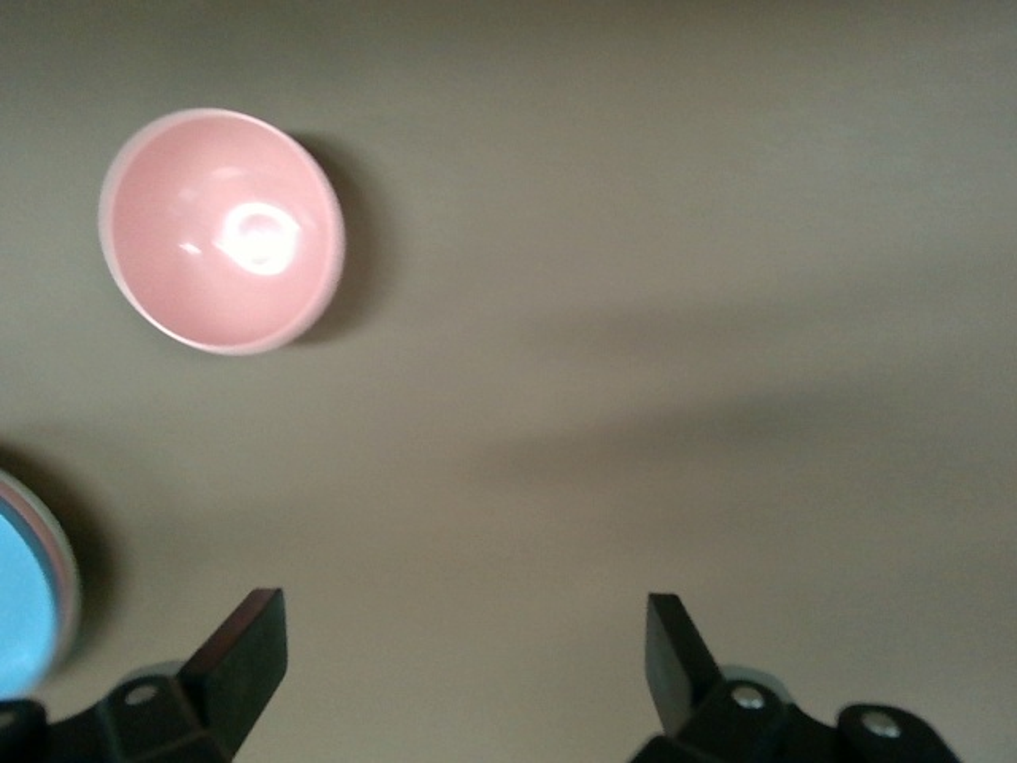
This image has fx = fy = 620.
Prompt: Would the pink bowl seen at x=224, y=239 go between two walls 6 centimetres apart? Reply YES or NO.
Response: NO

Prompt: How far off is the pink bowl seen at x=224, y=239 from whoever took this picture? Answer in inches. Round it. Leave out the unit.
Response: 15

